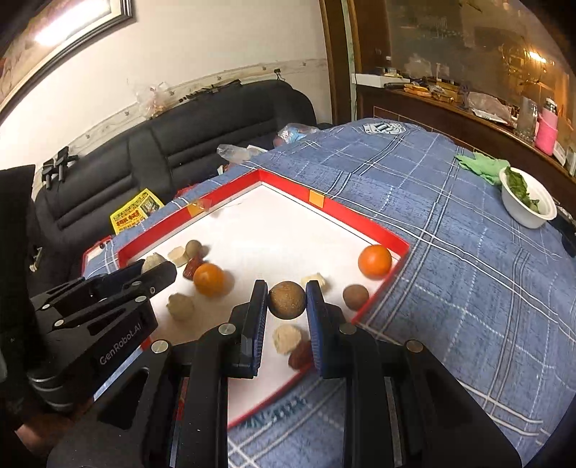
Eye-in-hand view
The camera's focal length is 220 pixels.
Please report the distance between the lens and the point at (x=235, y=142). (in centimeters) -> about 107 centimeters
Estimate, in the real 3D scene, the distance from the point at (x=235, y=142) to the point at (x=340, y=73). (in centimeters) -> about 79 centimeters
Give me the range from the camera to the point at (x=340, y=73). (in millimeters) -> about 1070 millimeters
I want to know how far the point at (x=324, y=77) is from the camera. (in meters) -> about 1.28 meters
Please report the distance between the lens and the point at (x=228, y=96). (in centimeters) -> about 100 centimeters
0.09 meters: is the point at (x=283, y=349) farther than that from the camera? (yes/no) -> yes
